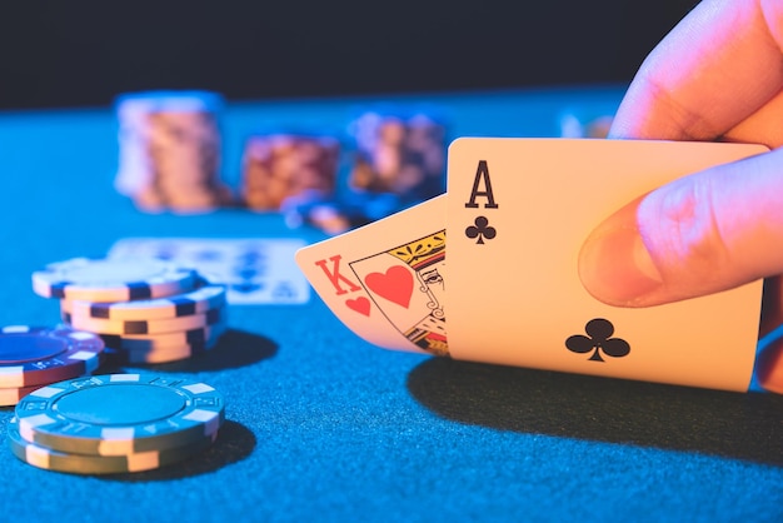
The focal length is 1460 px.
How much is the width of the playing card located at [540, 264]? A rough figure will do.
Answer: 7 cm
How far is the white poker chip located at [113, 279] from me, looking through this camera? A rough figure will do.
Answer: 34 cm
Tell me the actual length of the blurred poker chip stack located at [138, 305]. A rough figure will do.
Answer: 5 cm
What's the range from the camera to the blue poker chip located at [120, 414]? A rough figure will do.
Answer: 27 cm
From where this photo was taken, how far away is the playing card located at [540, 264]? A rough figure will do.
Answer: 29 cm
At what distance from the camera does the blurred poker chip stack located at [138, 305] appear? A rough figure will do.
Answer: 33 cm
